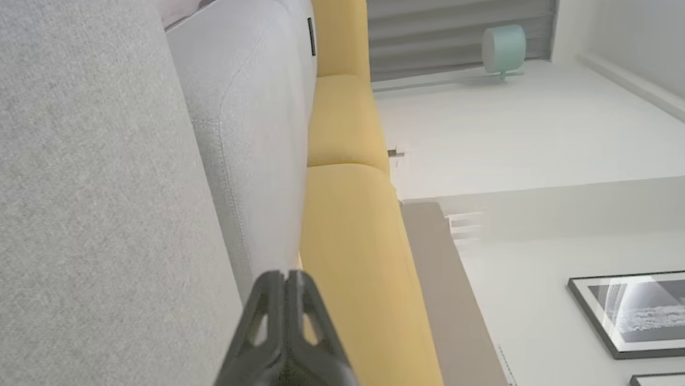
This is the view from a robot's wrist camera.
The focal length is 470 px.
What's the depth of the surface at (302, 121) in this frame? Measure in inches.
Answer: Close to 55 in.
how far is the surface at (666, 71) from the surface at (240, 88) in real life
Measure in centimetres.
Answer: Straight line: 310 cm.
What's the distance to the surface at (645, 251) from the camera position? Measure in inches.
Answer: It's about 86 in away.
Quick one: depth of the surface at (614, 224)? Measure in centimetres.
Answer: That's 228 cm.
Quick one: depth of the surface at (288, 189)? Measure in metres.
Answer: Estimated at 1.01 m.
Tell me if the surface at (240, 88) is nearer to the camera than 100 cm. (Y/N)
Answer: Y
